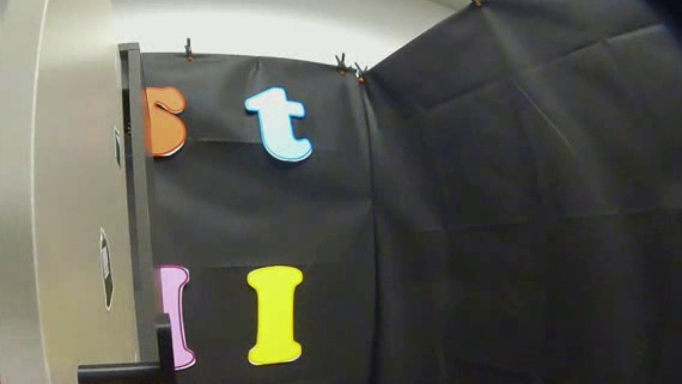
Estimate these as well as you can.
Estimate the camera's range to the open cabinet door located at (60, 217). Measure in centimetres. -> 10.0 cm
Which would the camera see as farther away: the spot at pixel (312, 256) or the spot at pixel (259, 36)? -> The spot at pixel (259, 36)
the spot at pixel (501, 267) or the spot at pixel (390, 203) nearer to camera -> The spot at pixel (501, 267)
How far do you reckon the spot at pixel (390, 203) is from the spot at pixel (501, 267)? Measure in centimetres. -> 41.0 cm
Tell me the distance from the camera to the spot at pixel (238, 72). Measure in centimetres. -> 111.2 cm
